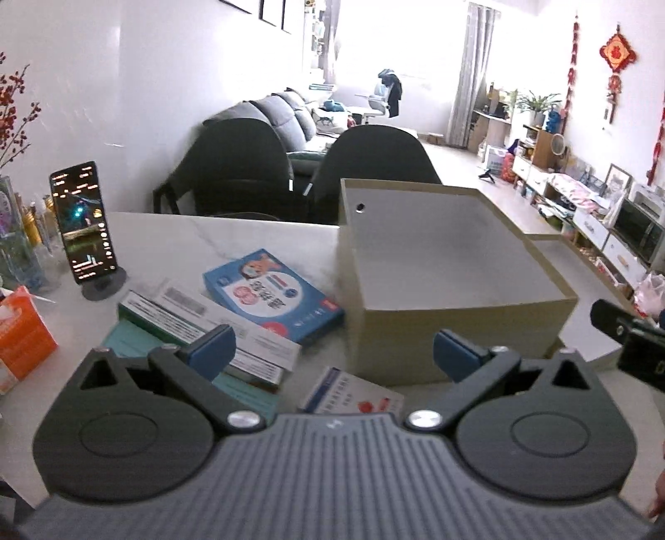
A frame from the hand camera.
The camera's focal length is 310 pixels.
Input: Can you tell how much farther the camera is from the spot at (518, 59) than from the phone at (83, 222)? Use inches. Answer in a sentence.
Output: My estimate is 105.3 in.
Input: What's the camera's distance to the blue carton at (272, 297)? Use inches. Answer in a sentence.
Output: It's roughly 14.8 in from the lens.
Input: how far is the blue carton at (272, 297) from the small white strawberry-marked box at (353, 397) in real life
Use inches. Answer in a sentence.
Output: They're about 6.6 in apart.
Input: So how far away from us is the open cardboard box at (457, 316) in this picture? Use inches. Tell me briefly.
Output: Around 9.6 in.
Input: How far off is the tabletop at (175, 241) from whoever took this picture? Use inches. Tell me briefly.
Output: Roughly 19.9 in from the viewpoint.
